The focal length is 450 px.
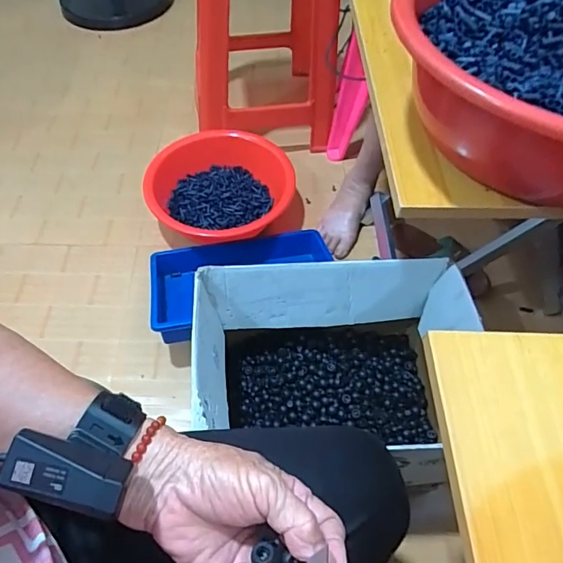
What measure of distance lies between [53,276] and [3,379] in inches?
31.56

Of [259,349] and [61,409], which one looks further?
[259,349]

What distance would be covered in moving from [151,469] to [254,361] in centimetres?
54.1

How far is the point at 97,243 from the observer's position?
105.2cm

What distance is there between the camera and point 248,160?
112.2 centimetres

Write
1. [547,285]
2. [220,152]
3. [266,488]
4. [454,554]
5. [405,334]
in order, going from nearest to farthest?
[266,488], [454,554], [405,334], [547,285], [220,152]

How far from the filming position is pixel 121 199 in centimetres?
112.9

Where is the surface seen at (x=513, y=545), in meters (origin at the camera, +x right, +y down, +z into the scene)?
(0.141, 0.163, 0.290)

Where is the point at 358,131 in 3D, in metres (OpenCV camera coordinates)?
(0.202, -0.409, 1.285)

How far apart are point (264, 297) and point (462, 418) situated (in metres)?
0.417

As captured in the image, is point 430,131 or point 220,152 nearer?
point 430,131

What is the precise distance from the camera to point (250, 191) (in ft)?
3.649

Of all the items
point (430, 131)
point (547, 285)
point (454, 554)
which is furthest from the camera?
point (547, 285)

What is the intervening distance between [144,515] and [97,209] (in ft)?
3.256

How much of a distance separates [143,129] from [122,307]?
25.88 inches

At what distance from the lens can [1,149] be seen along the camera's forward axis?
51.20 inches

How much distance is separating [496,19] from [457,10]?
3.8 cm

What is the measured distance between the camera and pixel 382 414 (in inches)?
30.95

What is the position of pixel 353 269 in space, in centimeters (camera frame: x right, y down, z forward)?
(10.4, -1.7, 69.3)

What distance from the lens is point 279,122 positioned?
1.212 m

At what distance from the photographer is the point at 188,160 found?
3.673ft

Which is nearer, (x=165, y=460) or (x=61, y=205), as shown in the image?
(x=165, y=460)

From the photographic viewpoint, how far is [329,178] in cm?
116.7
